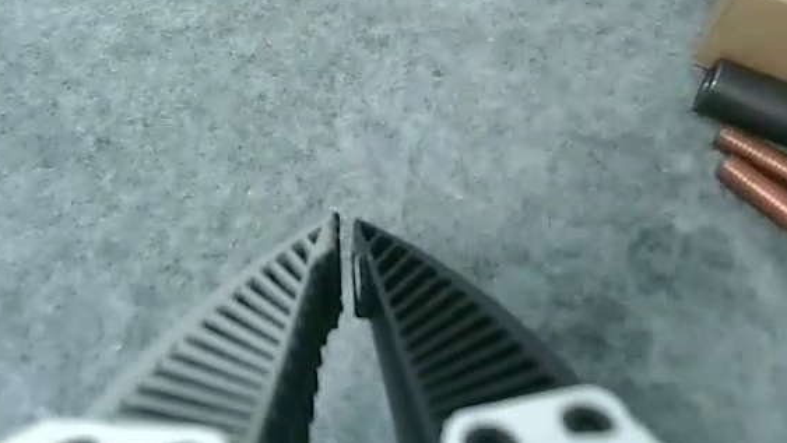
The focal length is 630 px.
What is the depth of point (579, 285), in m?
0.177
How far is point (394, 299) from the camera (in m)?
0.104
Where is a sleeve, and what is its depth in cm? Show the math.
Location: (763, 104)
Edges: (755, 132), (775, 79)
Apparent size = √((775 − 755)² + (132 − 79)²) = 57 px
True size ≈ 1.7 cm
Depth = focal length × true size ÷ apparent size = 630 × 1.7 ÷ 57 = 18.8 cm
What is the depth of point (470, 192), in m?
0.192
